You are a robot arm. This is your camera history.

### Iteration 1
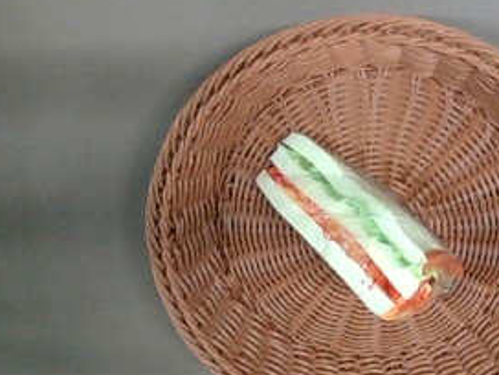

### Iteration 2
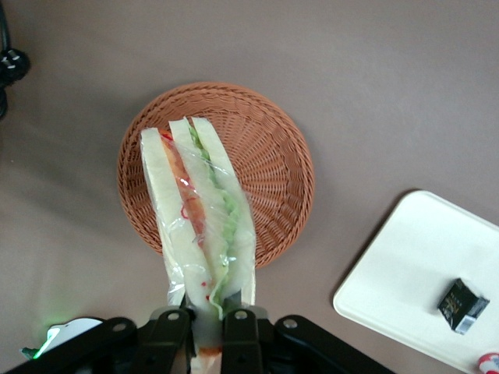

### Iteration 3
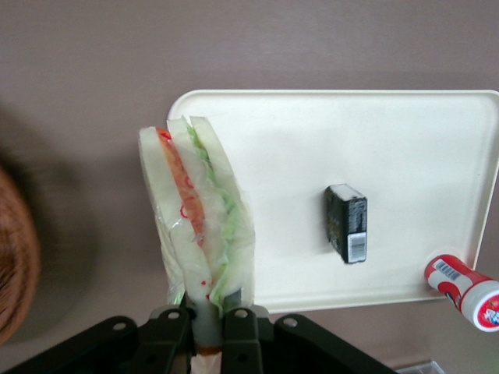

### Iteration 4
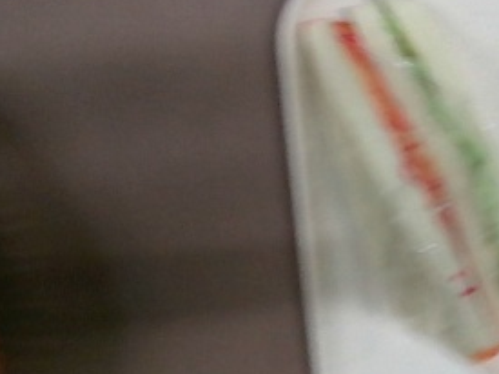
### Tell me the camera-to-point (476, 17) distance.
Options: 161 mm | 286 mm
286 mm

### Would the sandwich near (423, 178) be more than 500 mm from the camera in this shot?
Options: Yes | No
No

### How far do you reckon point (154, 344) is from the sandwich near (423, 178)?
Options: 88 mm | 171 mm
171 mm

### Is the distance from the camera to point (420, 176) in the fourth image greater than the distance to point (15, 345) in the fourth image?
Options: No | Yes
No

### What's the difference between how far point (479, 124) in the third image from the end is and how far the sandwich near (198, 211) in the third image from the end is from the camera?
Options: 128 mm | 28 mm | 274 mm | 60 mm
274 mm

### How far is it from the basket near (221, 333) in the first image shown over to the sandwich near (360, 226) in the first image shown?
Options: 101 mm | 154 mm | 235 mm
154 mm

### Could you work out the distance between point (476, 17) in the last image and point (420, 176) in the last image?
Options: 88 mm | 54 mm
88 mm

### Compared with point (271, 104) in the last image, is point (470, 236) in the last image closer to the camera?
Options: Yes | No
Yes

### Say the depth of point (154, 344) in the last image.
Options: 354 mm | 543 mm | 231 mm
354 mm

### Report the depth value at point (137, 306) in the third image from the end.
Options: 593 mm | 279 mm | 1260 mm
593 mm

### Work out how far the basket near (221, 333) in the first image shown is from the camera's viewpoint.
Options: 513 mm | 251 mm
513 mm

